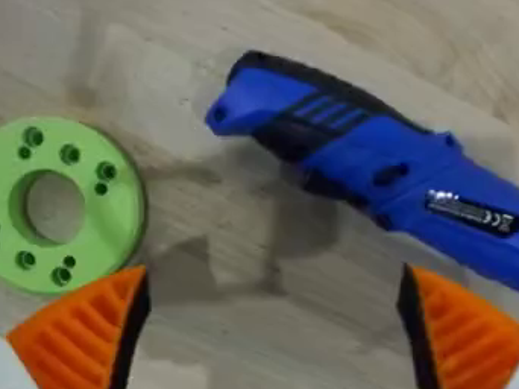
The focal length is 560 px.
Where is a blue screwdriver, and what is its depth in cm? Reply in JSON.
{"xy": [407, 154], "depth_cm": 24.7}
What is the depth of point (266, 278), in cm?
29.2
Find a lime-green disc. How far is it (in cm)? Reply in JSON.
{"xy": [52, 204], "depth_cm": 27.9}
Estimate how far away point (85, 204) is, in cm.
26.5
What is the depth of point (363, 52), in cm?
27.8
